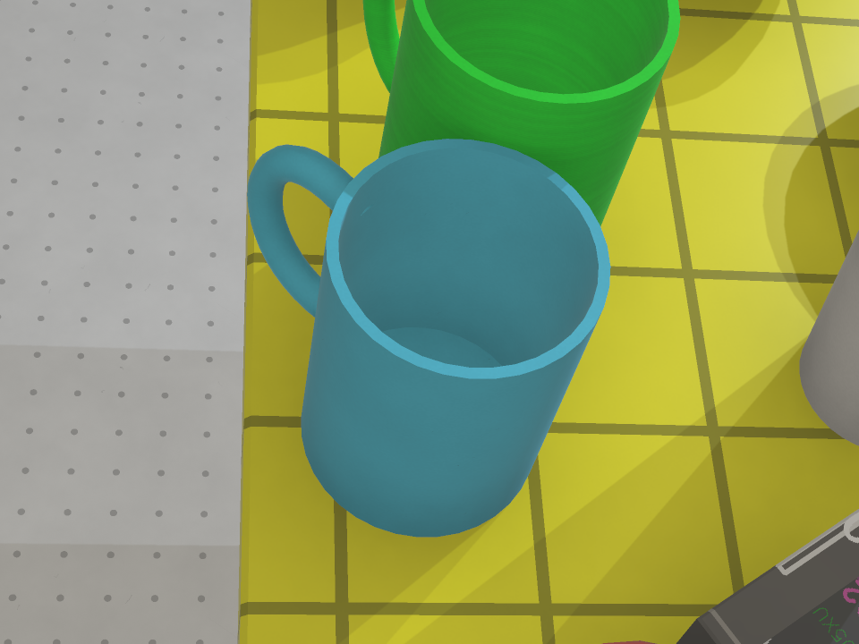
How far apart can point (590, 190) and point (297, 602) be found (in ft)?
0.453

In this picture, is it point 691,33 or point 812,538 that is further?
point 691,33

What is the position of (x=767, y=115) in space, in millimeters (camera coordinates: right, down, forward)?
(119, -72, 527)

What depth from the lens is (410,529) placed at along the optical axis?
1.383ft

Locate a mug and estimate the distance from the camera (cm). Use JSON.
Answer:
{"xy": [446, 294], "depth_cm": 44.1}

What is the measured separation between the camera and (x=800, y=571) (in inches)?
15.54

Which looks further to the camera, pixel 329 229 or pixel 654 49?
pixel 654 49

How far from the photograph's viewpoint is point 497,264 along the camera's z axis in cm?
42.0

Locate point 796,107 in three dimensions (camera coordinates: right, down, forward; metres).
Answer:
(0.130, -0.076, 0.531)

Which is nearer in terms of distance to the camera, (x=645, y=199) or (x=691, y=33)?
(x=645, y=199)

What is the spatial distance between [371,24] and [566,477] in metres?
0.152

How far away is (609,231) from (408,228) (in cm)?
10.5

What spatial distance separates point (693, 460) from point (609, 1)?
0.453 feet

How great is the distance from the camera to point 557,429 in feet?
1.477

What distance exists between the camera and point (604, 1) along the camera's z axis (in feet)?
1.386

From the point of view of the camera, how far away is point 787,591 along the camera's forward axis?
1.283ft

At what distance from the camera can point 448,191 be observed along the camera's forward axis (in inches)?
15.66

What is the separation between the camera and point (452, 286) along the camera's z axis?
0.437 m
